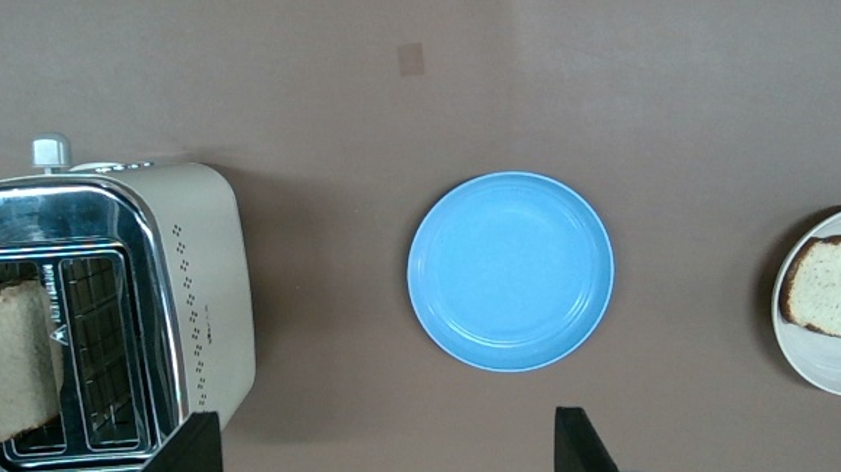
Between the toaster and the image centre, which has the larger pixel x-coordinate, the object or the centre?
the centre
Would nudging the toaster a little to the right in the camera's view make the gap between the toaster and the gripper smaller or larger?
smaller
